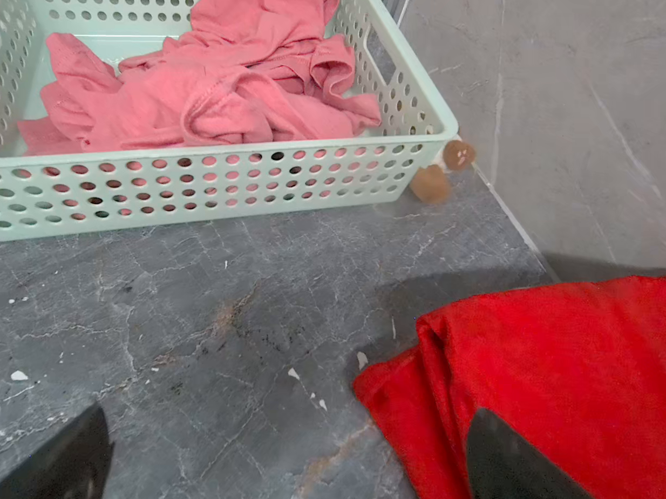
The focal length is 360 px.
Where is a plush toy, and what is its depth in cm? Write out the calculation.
Pixel: (429, 185)
Opposite edges: (421, 200), (463, 141)
Apparent size = √((463 − 421)² + (200 − 141)²) = 72 px
Actual size ≈ 6.2 cm
Distance from the camera = focal length × actual size / apparent size = 360 × 6.2 / 72 = 31.0 cm
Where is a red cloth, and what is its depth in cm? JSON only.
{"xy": [634, 374], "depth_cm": 21.2}
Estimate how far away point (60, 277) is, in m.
0.243
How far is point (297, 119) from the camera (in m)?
0.259
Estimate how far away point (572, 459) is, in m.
0.182
